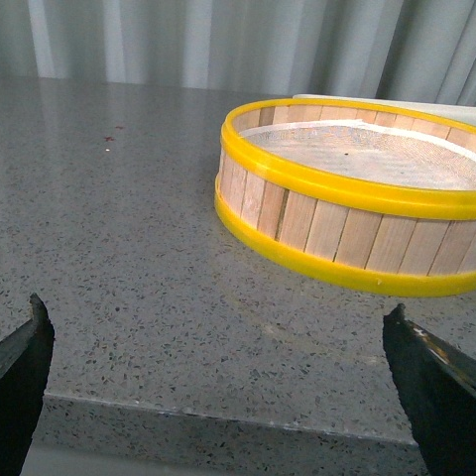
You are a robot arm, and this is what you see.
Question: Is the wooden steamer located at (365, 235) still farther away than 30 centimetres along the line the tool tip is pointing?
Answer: no

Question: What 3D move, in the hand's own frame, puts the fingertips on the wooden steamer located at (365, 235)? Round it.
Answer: right 9 centimetres, down 4 centimetres, forward 11 centimetres

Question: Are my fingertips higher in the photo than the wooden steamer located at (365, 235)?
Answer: no

